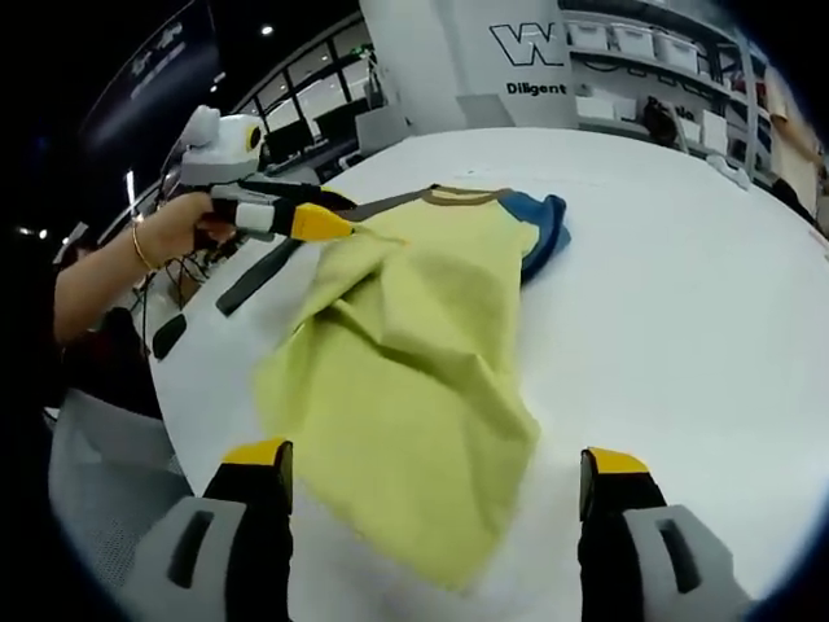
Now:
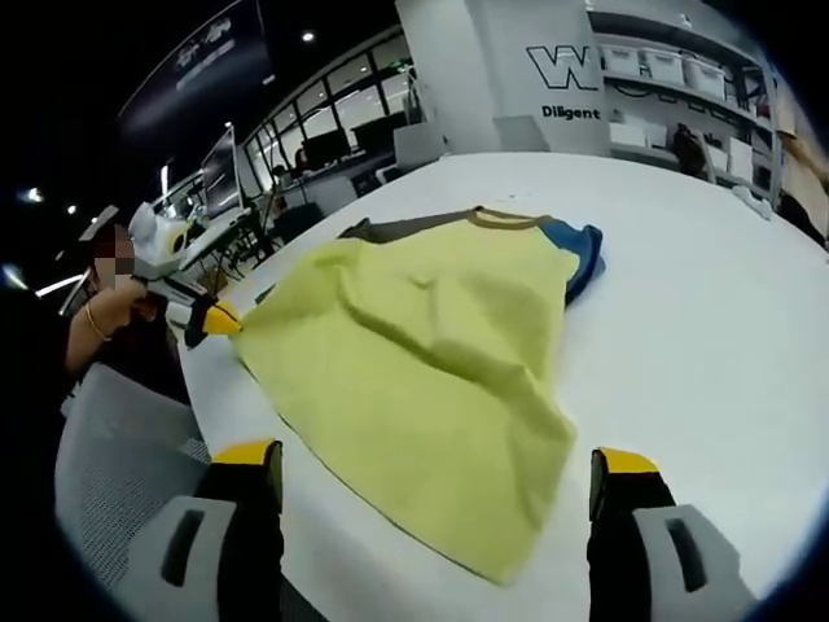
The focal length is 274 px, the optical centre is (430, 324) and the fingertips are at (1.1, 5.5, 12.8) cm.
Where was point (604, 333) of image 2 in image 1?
[569, 311]
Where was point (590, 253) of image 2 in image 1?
[551, 223]
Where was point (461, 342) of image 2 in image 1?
[412, 331]
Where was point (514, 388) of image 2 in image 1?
[469, 379]
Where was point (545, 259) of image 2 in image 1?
[503, 234]
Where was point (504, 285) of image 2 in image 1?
[457, 265]
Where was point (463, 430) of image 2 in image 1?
[416, 429]
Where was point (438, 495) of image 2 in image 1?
[395, 501]
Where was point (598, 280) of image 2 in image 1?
[561, 253]
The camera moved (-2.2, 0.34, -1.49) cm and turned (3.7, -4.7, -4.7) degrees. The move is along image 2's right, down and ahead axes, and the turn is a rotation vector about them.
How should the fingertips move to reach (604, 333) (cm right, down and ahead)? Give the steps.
In image 1: (569, 311)
Lens distortion: too large to triangulate
Depth by eye ≈ 19.2 cm
Right of the camera ≈ 14.2 cm
Down from the camera ≈ 0.8 cm
Offset = (right, down, depth) - fingertips = (14.2, 0.8, 19.2) - (1.1, 5.5, 12.8) = (13.1, -4.7, 6.4) cm
Is that point where the fingertips would close? no
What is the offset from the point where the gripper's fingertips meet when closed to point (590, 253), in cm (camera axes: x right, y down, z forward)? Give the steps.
In image 1: (551, 223)
Lens distortion: too large to triangulate
Depth by eye ≈ 23.6 cm
Right of the camera ≈ 16.1 cm
Down from the camera ≈ -7.2 cm
Offset = (right, down, depth) - fingertips = (16.1, -7.2, 23.6) - (1.1, 5.5, 12.8) = (15.0, -12.7, 10.8) cm
Is that point where the fingertips would close? no
